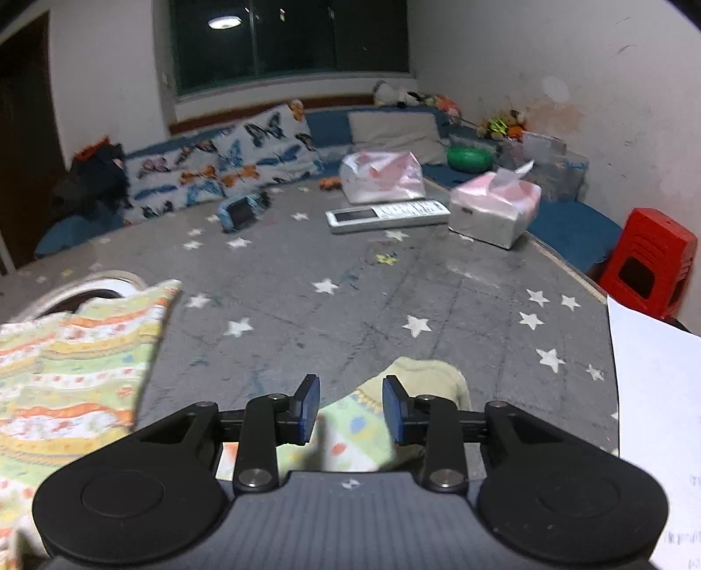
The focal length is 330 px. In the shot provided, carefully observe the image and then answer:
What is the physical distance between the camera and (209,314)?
0.277 meters

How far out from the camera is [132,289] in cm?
32.3

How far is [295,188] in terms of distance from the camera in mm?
550

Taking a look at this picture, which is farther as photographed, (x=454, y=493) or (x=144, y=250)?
(x=144, y=250)

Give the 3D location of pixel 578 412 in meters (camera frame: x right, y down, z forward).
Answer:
(0.153, 0.074, 0.172)

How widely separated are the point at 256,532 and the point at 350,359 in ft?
0.621

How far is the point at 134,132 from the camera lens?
153.0cm

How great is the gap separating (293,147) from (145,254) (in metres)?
1.566

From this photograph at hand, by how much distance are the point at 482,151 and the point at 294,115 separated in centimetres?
114.1

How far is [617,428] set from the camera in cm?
15.4

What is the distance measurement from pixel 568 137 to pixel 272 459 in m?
1.939

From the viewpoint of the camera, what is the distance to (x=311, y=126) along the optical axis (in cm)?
178.4

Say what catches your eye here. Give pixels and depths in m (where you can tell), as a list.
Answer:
- pink bag (383,175): 0.453 m
- red stool (648,258)
- tissue box (494,208): 0.333 m
- remote (387,215): 0.395 m

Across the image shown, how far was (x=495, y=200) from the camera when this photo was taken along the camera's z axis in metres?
0.329

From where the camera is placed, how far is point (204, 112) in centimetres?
198.6

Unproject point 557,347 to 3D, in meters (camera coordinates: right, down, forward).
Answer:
(0.164, 0.036, 0.220)

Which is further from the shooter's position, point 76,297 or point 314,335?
point 76,297

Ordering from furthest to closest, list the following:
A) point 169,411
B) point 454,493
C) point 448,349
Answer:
point 448,349 → point 169,411 → point 454,493
